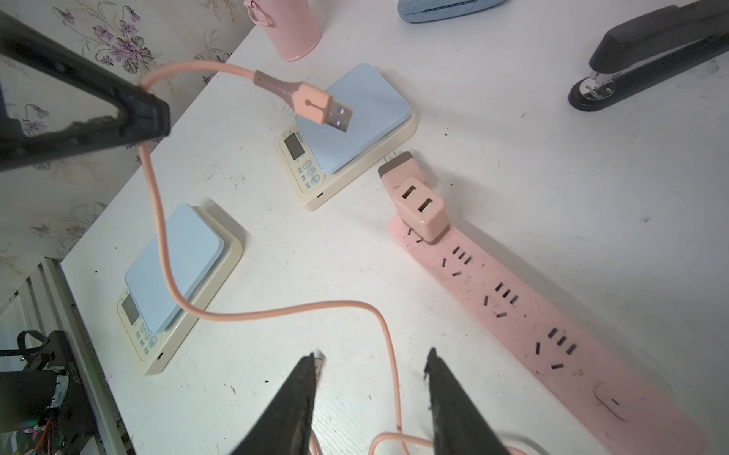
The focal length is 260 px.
<question>Can the hand, opened 40mm, get around the pink plug adapter @ <421, 206>?</question>
<answer>Yep.</answer>
<question>Next, the distance between the pink power strip @ <631, 418> and the pink plug adapter @ <421, 206>. [mm]</question>
<answer>172</answer>
